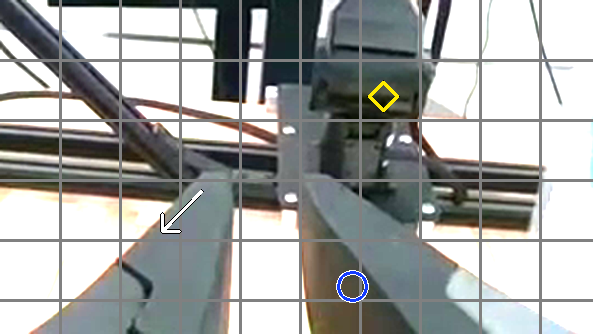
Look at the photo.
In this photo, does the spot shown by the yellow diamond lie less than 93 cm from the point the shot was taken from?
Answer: Yes.
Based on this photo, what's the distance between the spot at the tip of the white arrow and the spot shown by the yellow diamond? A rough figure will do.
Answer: Roughly 48 cm.
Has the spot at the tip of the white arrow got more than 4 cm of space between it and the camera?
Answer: Yes.
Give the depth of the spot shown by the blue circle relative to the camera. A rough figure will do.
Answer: Roughly 8 cm.
